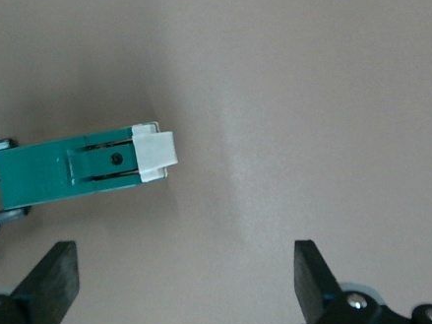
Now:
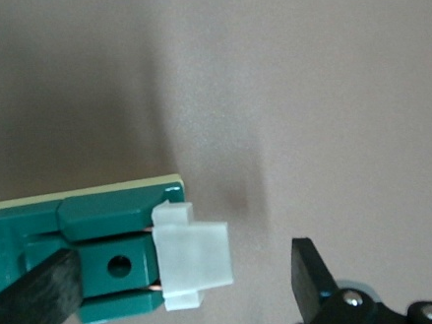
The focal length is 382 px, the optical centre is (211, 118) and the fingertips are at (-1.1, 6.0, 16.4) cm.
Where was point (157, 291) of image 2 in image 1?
[137, 173]
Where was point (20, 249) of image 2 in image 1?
[66, 157]
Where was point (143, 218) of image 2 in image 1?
[128, 132]
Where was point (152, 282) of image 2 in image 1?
[134, 167]
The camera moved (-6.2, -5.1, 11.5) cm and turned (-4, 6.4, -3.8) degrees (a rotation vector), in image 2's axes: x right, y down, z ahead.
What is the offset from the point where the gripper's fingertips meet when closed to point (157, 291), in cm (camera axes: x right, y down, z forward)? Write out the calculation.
Match in image 1: (137, 173)
Lens distortion: small
With the camera's turn undone = (137, 173) rotated by (4, -6.4, 3.8) degrees = (90, 141)
Shift in y = 141 - 291 = -150 px
Pixels from centre = 141 - 118 = 23 px
Depth = (focal length · move down - pixels from centre · move ahead) / shift = (382 · (-5.1) - 23 · 11.5) / (-150) = (-1948.2 - 264.5) / (-150) = -2212.7 / (-150) = 14.8 cm
Right of the camera = (x - centre x) · depth / focal length = (157 - 211) · 14.8 / 382 = -2.1 cm
Down from the camera = (y - centre y) · depth / focal length = (291 - 118) · 14.8 / 382 = 6.7 cm
Offset = (right, down, depth) - fingertips = (-2.1, 6.7, 14.8) - (-1.1, 6.0, 16.4) = (-1.0, 0.7, -1.6) cm
Is that point where the fingertips would close? yes
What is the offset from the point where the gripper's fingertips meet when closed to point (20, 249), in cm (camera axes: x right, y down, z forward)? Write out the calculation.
Match in image 1: (66, 157)
Lens distortion: small
With the camera's turn undone = (66, 157) rotated by (4, -6.4, 3.8) degrees = (14, 120)
Shift in y = 120 - 249 = -129 px
Pixels from centre = 120 - 118 = 2 px
Depth = (focal length · move down - pixels from centre · move ahead) / shift = (382 · (-5.1) - 2 · 11.5) / (-129) = (-1948.2 - 23) / (-129) = -1971.2 / (-129) = 15.3 cm
Right of the camera = (x - centre x) · depth / focal length = (20 - 211) · 15.3 / 382 = -7.7 cm
Down from the camera = (y - centre y) · depth / focal length = (249 - 118) · 15.3 / 382 = 5.2 cm
Offset = (right, down, depth) - fingertips = (-7.7, 5.2, 15.3) - (-1.1, 6.0, 16.4) = (-6.6, -0.8, -1.1) cm
Is that point where the fingertips would close? no
